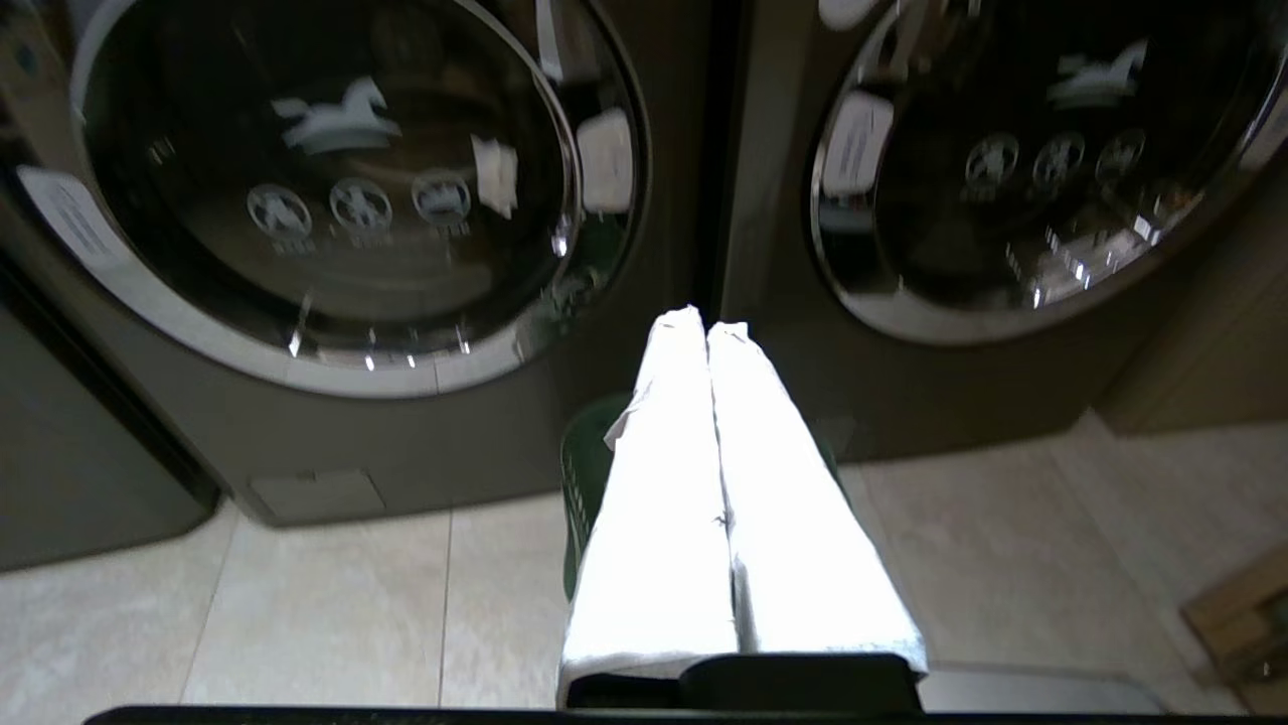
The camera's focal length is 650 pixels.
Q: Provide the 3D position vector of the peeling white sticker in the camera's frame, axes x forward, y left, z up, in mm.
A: (618, -212, 236)
